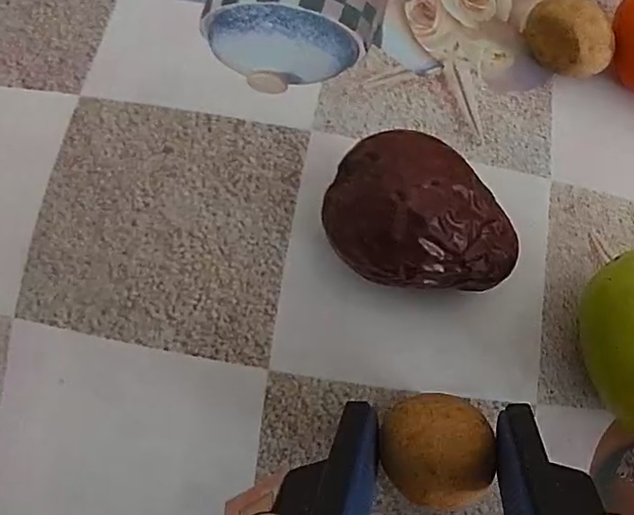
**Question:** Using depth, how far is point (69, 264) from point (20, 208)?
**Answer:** That's roughly 2.2cm.

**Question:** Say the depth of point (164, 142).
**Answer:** I'd say 14.3cm.

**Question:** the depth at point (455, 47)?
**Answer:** I'd say 15.4cm.

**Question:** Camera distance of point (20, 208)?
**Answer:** 13.6cm.

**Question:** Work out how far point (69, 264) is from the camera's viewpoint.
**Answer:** The depth is 13.4cm.

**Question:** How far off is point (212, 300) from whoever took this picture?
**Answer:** The depth is 13.4cm.

